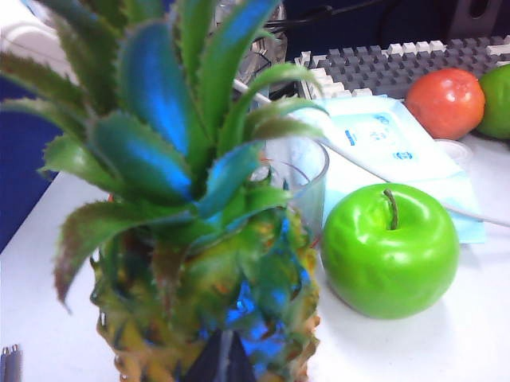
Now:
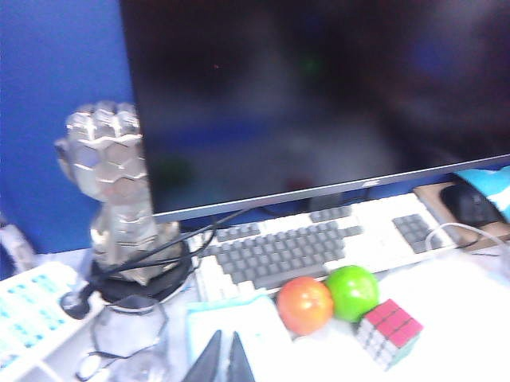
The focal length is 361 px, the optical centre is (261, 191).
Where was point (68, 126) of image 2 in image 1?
out of view
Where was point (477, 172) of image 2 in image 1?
out of view
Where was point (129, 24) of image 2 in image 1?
out of view
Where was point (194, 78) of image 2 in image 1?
out of view
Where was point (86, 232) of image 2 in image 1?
hidden
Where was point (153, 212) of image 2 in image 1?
out of view
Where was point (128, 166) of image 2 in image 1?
out of view
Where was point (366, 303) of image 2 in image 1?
out of view
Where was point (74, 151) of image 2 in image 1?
out of view
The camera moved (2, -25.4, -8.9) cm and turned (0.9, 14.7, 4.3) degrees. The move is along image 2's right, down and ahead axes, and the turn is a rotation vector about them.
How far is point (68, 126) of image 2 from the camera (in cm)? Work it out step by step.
In image 1: out of view, so can't triangulate
Estimated depth ≈ 41.0 cm
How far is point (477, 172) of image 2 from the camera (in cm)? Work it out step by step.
In image 1: out of view, so can't triangulate
Estimated depth ≈ 76.4 cm
